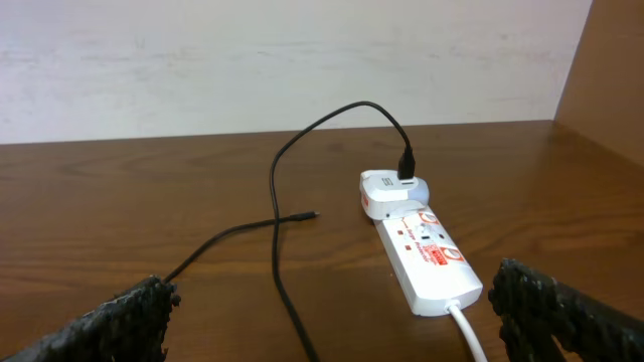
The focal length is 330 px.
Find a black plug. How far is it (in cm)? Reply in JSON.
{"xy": [408, 162], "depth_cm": 35.3}
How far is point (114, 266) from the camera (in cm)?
32.7
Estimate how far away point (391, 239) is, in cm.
32.5
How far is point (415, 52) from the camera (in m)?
0.568
